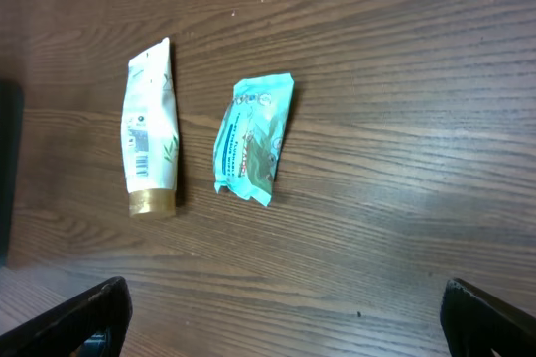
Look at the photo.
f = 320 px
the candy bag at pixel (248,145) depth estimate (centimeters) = 29.5
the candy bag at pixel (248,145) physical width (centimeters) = 6.0
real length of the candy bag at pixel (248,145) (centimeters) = 11.9
